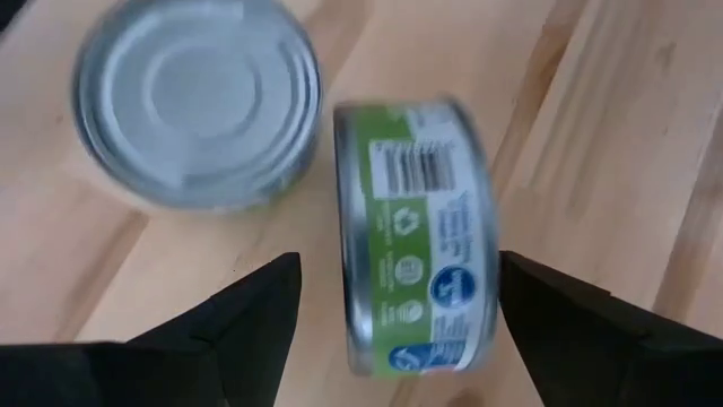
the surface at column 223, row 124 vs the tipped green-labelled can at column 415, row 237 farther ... the surface at column 223, row 124
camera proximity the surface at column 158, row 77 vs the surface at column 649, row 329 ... the surface at column 649, row 329
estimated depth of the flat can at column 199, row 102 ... 13.1 cm
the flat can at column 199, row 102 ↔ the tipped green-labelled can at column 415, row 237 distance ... 9.9 cm
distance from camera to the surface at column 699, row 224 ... 17.9 cm
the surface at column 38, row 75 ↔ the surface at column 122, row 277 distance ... 9.5 cm
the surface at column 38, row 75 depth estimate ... 15.6 cm
